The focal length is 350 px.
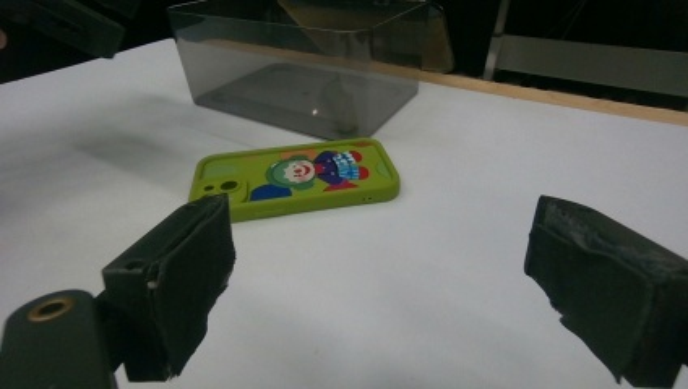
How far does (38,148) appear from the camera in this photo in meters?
0.330

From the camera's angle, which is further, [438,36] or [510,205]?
[438,36]

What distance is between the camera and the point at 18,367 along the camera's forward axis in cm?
4.6

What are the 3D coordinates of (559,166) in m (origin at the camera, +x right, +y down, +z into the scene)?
(0.176, -0.023, 0.286)

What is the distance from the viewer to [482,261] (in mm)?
208

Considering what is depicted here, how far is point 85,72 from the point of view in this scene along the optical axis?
50.5cm

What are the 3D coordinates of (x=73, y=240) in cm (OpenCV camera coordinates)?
(-17.7, 3.1, 23.0)

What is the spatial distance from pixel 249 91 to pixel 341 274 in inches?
8.71

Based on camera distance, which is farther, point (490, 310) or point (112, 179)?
point (112, 179)

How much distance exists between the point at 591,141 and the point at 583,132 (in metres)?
0.019

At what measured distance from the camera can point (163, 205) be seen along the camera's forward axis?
0.257 m

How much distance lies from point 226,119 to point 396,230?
233mm

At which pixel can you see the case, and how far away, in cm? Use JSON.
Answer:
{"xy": [297, 180], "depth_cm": 25.9}

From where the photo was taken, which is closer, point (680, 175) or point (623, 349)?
point (623, 349)

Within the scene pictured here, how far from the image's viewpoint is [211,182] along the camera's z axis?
0.852 ft

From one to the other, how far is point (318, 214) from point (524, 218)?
0.460ft

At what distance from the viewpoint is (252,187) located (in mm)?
255

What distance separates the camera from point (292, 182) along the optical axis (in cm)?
25.8
